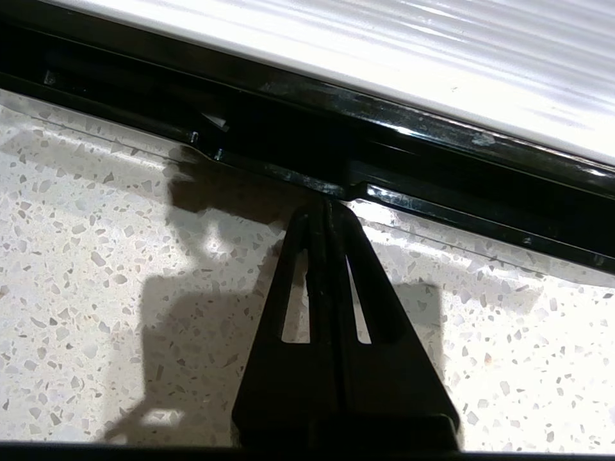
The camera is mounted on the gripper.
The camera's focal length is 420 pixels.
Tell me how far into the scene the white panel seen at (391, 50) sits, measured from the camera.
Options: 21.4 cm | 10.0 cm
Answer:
10.0 cm
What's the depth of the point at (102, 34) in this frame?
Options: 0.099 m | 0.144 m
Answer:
0.099 m
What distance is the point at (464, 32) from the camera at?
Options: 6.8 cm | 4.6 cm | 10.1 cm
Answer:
10.1 cm
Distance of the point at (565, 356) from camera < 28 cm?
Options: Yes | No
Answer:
Yes
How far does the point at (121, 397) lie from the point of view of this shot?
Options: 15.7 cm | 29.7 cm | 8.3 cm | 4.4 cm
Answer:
15.7 cm
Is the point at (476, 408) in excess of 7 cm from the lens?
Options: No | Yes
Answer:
Yes
